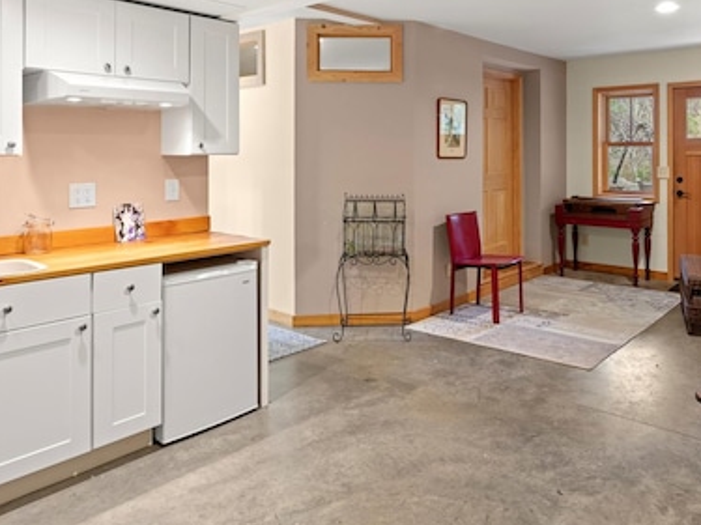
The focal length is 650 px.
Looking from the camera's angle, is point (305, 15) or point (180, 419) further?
point (305, 15)

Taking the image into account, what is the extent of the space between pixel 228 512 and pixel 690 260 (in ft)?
14.2

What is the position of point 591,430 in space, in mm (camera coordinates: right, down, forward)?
(1208, 840, 3167)

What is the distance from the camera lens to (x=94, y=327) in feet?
9.75

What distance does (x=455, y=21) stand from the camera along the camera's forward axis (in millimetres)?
4876

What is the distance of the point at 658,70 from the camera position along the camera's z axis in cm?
618

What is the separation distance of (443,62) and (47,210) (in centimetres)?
323

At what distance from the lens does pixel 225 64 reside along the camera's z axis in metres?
3.92

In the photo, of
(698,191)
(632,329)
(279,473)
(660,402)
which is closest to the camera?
(279,473)

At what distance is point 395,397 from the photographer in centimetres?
372

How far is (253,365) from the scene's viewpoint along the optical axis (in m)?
3.60

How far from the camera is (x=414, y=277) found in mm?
5256

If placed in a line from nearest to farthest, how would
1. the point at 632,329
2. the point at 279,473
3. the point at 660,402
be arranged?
the point at 279,473 < the point at 660,402 < the point at 632,329

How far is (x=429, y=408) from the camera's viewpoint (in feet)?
11.6

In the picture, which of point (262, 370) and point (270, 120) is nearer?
point (262, 370)

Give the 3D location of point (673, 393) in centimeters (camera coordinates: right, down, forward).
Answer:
(186, 76, 358)

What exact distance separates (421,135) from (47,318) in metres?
3.19

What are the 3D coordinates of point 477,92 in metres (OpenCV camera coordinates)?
(1.15, -1.54, 5.67)

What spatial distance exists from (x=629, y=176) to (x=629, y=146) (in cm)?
33

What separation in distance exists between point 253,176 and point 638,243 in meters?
3.90

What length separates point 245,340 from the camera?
11.7 feet

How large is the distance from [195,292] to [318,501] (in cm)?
120

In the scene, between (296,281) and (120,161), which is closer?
(120,161)
